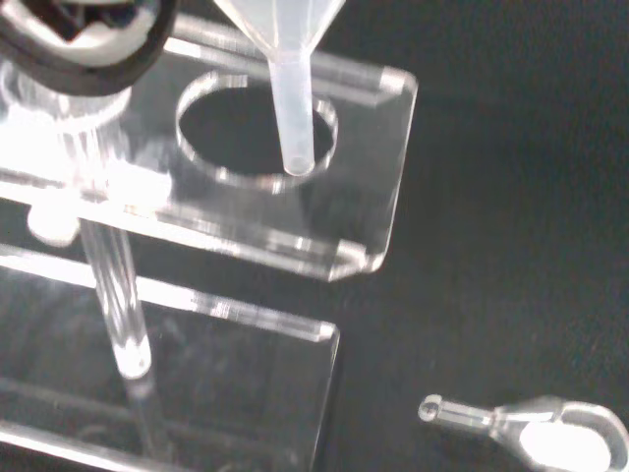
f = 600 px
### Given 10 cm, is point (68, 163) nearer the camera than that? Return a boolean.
false

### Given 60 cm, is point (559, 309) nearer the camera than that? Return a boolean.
true

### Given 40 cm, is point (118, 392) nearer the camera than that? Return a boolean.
true

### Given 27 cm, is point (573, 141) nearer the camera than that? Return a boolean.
false

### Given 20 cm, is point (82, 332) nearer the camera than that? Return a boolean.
false

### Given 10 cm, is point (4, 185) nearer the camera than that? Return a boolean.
false

